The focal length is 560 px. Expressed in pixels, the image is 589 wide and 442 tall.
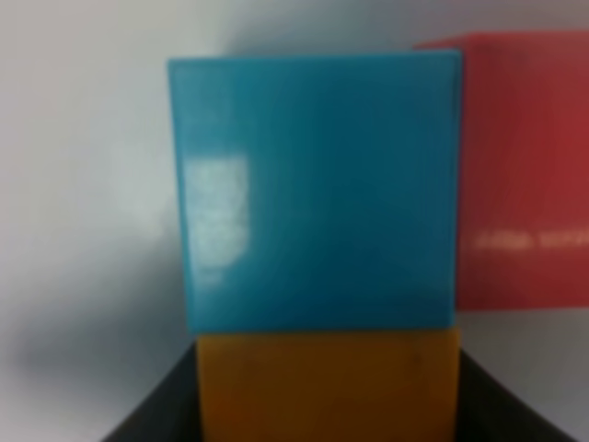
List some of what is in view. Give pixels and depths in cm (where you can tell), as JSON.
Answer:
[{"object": "orange block", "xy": [327, 387], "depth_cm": 9.0}, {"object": "blue block", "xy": [313, 193], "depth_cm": 8.1}, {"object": "red block", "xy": [524, 174]}]

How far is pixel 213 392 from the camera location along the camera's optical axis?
0.091m

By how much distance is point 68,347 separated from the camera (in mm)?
129

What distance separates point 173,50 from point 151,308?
0.056 meters

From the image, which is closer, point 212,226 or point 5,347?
point 212,226

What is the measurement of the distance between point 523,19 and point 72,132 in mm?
95

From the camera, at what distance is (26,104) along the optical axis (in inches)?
4.64

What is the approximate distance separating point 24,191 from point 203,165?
0.061 m

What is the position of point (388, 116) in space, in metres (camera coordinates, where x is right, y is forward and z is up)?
(0.013, 0.078, 0.015)

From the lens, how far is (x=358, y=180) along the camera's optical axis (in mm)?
81

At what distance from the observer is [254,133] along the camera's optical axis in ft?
0.258

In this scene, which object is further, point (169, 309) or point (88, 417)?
point (169, 309)

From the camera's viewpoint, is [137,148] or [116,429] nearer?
[116,429]

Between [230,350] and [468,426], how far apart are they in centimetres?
4.7

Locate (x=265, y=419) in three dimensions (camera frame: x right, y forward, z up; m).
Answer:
(-0.005, 0.091, -0.032)

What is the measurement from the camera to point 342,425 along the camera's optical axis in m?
0.091

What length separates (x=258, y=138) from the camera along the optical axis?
0.079 meters

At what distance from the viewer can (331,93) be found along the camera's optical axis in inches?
3.02
